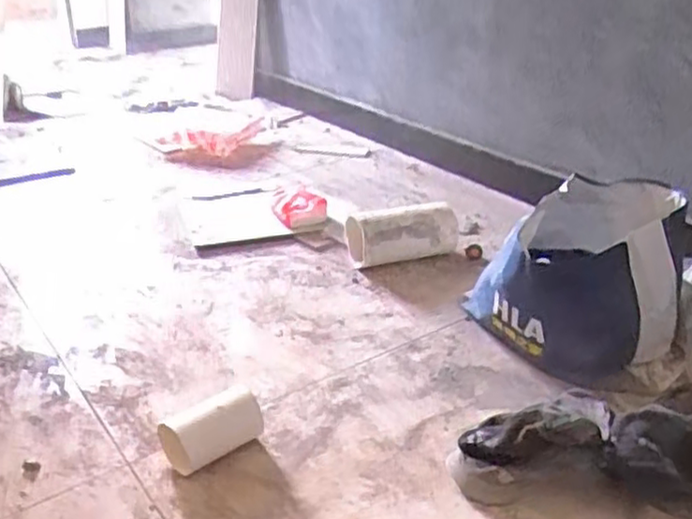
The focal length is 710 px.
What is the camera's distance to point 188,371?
109.1 cm

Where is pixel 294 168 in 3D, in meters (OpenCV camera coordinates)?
(-0.122, -0.215, 1.664)

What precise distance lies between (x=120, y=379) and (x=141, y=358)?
0.052 m

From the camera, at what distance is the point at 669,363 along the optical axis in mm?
1041

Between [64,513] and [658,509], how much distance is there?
695 millimetres

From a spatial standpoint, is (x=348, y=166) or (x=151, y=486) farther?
(x=348, y=166)

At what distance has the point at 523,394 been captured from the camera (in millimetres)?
1019

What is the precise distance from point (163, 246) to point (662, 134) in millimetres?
967

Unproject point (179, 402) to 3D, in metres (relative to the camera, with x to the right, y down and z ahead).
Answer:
(-0.240, 0.205, 1.008)

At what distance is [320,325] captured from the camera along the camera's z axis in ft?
3.886

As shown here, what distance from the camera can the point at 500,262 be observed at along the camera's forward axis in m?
1.072

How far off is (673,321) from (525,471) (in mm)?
369

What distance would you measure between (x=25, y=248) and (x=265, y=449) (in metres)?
0.841

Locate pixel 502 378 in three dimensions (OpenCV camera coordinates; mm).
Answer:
(233, 178, 1066)

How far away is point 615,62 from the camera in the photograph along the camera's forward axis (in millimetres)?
1341

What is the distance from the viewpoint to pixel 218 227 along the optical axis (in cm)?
138.8

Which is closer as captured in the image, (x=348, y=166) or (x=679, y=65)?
(x=679, y=65)

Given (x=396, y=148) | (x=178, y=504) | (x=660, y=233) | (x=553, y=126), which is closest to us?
(x=178, y=504)

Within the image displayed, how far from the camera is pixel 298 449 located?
0.951 meters

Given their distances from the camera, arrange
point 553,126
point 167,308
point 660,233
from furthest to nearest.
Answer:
point 553,126
point 167,308
point 660,233

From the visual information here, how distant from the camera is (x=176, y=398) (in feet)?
3.341

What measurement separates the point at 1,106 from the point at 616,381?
157.9 cm
